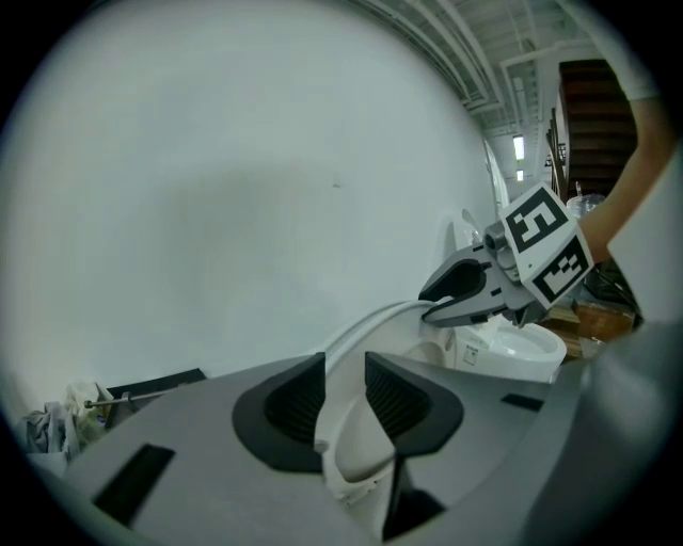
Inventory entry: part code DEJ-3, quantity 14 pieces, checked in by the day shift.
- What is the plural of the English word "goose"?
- Geese
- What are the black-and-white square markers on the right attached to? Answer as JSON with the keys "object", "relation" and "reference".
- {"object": "black-and-white square markers", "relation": "on", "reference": "the other gripper"}
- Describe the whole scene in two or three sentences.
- A wide, round-edged view shows a large white wall with white bathroom-style fixtures in front of it. Grey grippers with black tips reach in from the bottom and the right, and a person's arm is visible behind the one on the right. Pipes and lights run along the ceiling, and there is some clutter at the lower left and on the right.
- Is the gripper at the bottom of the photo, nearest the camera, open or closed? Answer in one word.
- Open
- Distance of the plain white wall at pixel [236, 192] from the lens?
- Depth: 27.0cm.
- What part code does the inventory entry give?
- DEJ-3
